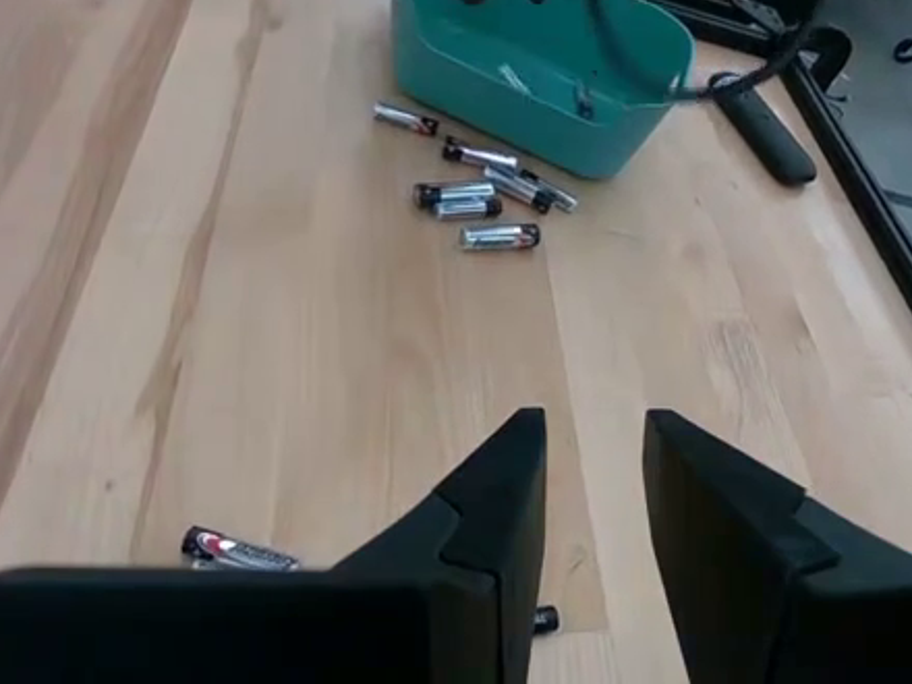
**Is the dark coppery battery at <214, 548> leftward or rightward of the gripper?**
left

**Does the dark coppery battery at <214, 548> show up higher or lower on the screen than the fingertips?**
lower

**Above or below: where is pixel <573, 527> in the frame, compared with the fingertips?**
below

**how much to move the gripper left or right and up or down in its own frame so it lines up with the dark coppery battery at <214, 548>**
13.1 centimeters to the left; 11.5 centimeters down

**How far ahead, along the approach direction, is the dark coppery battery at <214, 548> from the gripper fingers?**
10.8 centimeters

